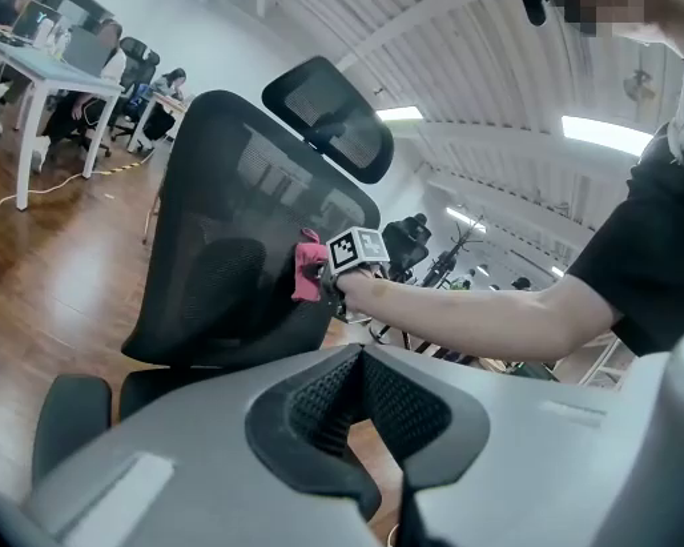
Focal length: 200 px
- Identify the one closer to the camera: pixel <318, 228> or pixel <350, 246>.
A) pixel <350, 246>
B) pixel <318, 228>
- A) pixel <350, 246>
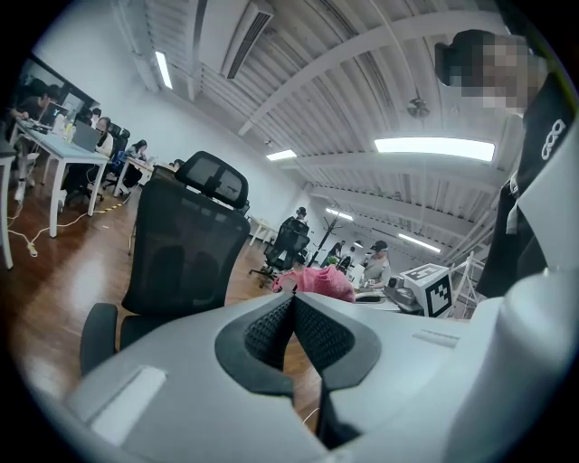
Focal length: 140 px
- Identify the one closer to the camera: pixel <218, 184> or pixel <308, 120>.
A) pixel <308, 120>
B) pixel <218, 184>
- B) pixel <218, 184>
